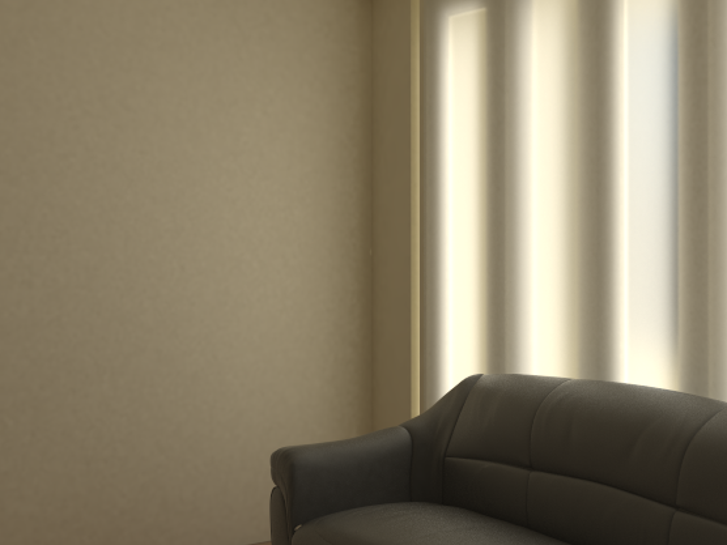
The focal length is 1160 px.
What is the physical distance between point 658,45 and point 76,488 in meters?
2.98

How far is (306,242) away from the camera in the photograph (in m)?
5.51

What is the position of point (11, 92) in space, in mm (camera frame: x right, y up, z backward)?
(-1426, 734, -4785)

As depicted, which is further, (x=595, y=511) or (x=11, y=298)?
(x=11, y=298)

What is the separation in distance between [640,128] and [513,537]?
150 centimetres

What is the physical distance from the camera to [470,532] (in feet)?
12.4

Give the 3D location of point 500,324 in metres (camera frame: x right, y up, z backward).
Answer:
(0.57, -0.22, -4.82)

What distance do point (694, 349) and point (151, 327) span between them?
2389 millimetres

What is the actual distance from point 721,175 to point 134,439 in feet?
9.04

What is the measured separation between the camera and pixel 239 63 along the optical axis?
530cm

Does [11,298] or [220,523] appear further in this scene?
[220,523]

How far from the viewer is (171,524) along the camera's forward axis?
17.1ft

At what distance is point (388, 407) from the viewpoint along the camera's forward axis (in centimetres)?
561

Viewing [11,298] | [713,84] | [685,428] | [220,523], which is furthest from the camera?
[220,523]

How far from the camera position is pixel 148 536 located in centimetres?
517

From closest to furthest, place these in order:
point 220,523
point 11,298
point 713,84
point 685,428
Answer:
point 685,428
point 713,84
point 11,298
point 220,523

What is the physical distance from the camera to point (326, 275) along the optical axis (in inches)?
220

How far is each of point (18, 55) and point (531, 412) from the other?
8.29 feet

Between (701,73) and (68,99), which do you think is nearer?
(701,73)

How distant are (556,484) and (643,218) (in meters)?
0.99

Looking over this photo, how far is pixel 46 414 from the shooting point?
491 cm

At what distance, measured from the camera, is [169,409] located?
519cm

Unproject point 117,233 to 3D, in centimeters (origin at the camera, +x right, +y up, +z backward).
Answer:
(-105, 17, -504)
